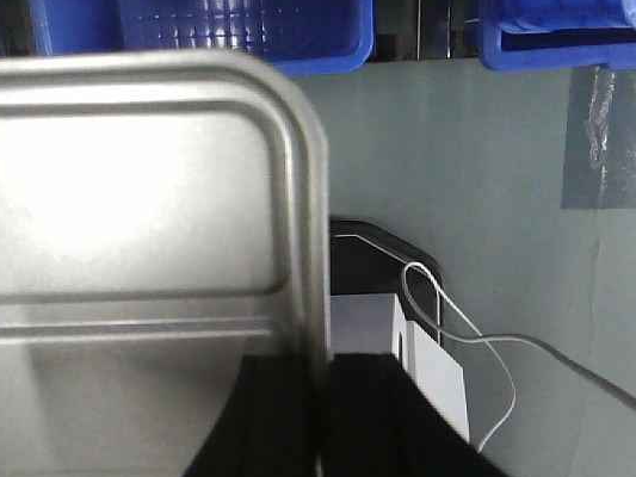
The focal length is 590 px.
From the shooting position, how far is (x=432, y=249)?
102.6 cm

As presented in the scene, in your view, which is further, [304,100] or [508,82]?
[508,82]

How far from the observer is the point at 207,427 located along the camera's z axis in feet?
0.501

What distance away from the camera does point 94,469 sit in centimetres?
15.8

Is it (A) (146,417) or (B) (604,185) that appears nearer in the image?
(A) (146,417)

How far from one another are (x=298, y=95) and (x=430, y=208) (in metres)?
0.906

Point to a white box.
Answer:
[390,333]

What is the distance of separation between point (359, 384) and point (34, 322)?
0.084m

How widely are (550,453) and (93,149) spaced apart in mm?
1316

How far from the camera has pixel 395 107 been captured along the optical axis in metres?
0.979

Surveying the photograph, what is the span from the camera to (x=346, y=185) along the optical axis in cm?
105.1

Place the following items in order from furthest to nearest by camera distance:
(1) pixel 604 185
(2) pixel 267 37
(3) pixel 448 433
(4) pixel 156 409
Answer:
1. (1) pixel 604 185
2. (2) pixel 267 37
3. (4) pixel 156 409
4. (3) pixel 448 433

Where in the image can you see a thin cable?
[489,338]

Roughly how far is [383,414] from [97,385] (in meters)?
0.083

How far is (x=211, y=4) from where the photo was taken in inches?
30.24

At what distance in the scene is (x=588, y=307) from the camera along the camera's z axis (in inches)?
40.75

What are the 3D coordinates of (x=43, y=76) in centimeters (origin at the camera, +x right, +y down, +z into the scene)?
(-5.4, -3.2, 11.6)

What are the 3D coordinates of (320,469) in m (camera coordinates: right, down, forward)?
(0.000, 0.035, 0.089)

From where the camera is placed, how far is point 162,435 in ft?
0.503
